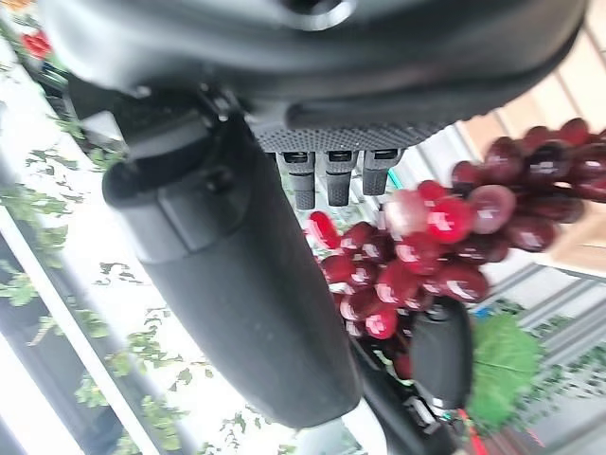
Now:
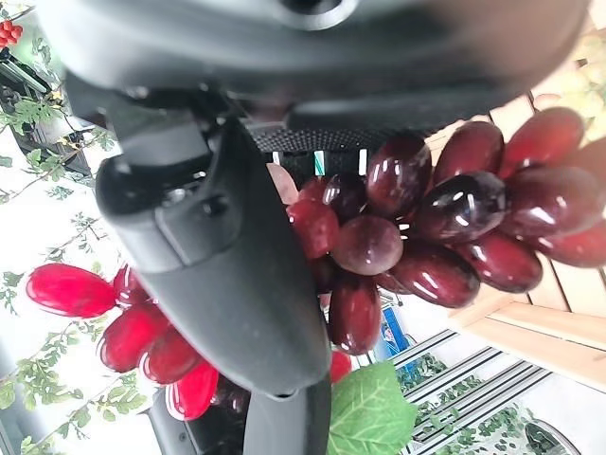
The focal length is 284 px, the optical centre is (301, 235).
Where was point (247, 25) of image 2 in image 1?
on the gripper
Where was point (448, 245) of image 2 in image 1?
moved
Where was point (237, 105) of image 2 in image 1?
on the gripper
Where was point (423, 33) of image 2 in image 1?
on the gripper
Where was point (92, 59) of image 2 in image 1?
on the gripper
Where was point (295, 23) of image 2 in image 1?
on the gripper
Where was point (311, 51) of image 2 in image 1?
on the gripper
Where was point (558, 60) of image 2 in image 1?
on the gripper
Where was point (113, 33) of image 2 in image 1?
on the gripper
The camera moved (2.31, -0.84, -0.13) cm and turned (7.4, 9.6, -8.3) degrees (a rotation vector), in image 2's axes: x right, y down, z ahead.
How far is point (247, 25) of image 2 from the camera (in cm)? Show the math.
Same point in image 1: it moves with the camera, so can't triangulate
Depth by eye ≈ 4.0 cm
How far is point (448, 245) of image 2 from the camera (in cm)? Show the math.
Same point in image 1: it moved, so can't triangulate
Depth by eye ≈ 9.2 cm
